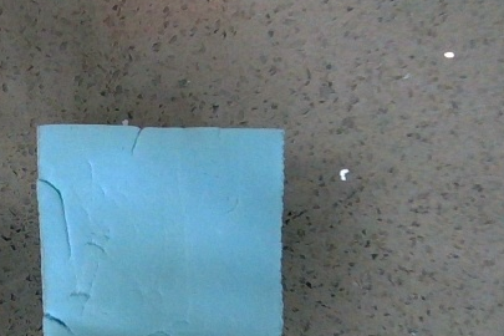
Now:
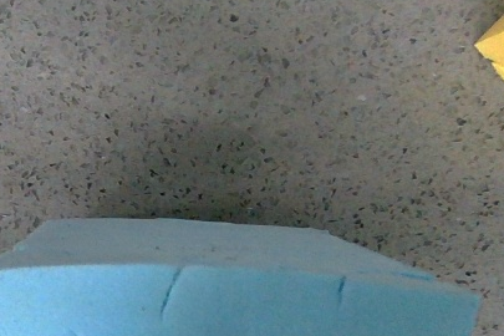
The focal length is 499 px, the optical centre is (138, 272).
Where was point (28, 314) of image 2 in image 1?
moved
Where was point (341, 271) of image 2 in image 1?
moved
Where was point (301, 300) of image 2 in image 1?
moved
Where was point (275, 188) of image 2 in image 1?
out of view
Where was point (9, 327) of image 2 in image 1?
moved
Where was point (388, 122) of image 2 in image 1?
out of view
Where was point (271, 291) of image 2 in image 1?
moved
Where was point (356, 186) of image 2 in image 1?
out of view
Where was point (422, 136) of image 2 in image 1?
out of view
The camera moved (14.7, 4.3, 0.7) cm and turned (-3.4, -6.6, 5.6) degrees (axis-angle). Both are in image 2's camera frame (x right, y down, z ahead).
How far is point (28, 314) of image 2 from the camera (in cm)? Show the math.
In image 1: it moved, so can't triangulate
Estimated depth ≈ 6.3 cm
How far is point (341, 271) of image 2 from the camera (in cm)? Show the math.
In image 1: it moved, so can't triangulate
Estimated depth ≈ 6.4 cm
